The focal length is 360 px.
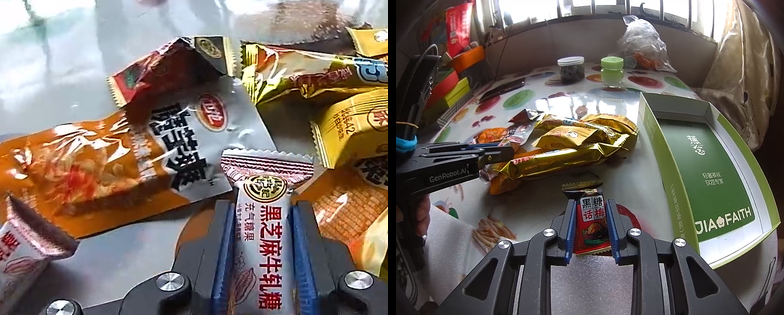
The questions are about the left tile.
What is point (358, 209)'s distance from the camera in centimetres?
13.5

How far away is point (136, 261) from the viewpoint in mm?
135

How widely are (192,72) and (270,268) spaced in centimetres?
9.2

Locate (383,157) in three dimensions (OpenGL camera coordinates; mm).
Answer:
(83, -1, -144)

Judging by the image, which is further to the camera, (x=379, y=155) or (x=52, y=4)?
(x=52, y=4)

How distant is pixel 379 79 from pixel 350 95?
0.017 meters

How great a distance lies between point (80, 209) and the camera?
0.141 m

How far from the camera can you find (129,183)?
14.2 cm

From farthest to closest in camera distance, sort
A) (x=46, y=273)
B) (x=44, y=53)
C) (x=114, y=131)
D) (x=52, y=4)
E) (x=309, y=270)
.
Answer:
(x=52, y=4) > (x=44, y=53) > (x=114, y=131) > (x=46, y=273) > (x=309, y=270)

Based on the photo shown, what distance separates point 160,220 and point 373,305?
0.299 feet

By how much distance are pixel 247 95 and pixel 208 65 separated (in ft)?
0.072

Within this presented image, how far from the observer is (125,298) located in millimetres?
79

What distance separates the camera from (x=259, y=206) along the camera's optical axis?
0.114 metres

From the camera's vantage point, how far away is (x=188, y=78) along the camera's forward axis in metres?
0.159

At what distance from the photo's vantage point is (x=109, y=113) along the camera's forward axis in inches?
6.61

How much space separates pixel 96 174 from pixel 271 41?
12.0cm

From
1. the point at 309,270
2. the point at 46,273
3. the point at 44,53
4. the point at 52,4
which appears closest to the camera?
the point at 309,270

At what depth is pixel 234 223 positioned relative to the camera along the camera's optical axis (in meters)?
0.113

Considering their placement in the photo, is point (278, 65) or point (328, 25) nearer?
point (278, 65)

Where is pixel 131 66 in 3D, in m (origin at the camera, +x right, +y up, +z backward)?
(-0.032, 0.044, -0.173)

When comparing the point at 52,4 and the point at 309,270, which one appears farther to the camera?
the point at 52,4

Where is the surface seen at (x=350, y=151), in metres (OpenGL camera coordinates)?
(0.064, 0.002, -0.138)

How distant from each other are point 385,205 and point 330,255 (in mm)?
61
